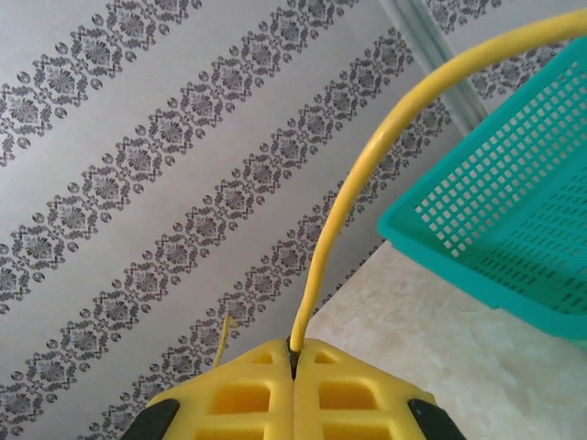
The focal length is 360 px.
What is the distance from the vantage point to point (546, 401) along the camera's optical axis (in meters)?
0.26

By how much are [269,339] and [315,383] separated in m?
0.56

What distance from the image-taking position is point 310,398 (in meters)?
0.06

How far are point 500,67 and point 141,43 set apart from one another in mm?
540

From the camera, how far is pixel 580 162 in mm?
405

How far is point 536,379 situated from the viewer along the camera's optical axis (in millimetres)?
276

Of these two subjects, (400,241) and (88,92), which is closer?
(400,241)

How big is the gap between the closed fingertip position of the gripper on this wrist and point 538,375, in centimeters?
27.6

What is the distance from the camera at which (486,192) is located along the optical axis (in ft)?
1.35

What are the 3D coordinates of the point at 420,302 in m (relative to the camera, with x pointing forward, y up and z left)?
(0.421, -0.092, -0.148)

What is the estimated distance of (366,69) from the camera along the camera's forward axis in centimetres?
60.0

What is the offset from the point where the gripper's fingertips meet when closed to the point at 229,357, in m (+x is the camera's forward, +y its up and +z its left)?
(0.496, -0.184, 0.105)

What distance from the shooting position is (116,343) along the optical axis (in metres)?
0.53

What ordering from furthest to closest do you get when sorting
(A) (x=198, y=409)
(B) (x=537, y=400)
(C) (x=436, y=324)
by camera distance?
(C) (x=436, y=324) > (B) (x=537, y=400) > (A) (x=198, y=409)

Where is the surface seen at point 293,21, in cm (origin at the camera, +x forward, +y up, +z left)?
(55.1, 31.1, 0.1)

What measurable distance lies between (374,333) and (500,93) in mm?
459

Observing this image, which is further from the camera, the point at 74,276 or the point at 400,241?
the point at 74,276

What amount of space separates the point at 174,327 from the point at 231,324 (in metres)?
0.09

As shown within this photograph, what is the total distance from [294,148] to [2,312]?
0.47 metres

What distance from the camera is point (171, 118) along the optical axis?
516 millimetres

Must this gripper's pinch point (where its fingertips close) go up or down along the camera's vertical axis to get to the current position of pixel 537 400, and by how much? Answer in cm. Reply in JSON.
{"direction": "down", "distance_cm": 9.5}

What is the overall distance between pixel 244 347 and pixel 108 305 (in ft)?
0.71

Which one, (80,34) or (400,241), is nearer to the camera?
(400,241)

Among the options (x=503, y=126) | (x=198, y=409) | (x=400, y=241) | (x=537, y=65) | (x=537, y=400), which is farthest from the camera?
(x=537, y=65)

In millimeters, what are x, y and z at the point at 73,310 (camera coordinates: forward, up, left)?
(507, -123, 312)

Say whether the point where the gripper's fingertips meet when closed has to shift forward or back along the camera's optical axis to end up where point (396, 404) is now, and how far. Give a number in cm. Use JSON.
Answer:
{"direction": "back", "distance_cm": 3.1}

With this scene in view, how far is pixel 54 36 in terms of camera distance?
0.46m
